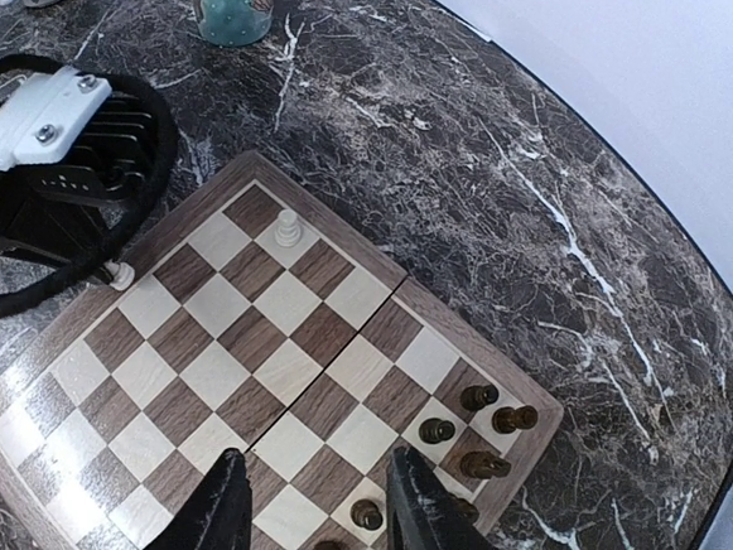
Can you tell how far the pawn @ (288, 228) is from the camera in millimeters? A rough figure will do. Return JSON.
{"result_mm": 270}

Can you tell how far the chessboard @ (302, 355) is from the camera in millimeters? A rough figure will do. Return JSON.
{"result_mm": 245}

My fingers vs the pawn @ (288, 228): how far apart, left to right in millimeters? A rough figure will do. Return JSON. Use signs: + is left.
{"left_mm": 20}

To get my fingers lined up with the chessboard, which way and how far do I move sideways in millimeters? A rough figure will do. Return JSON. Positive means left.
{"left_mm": 10}

